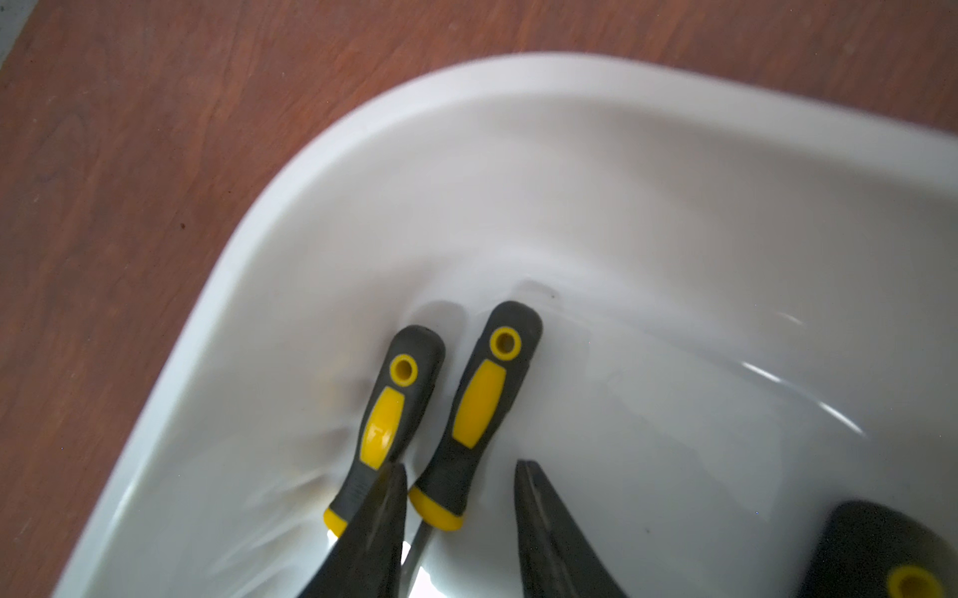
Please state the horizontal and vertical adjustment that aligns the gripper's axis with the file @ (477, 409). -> The gripper should go 2 mm right and 22 mm up.
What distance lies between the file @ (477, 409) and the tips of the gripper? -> That's about 23 mm.
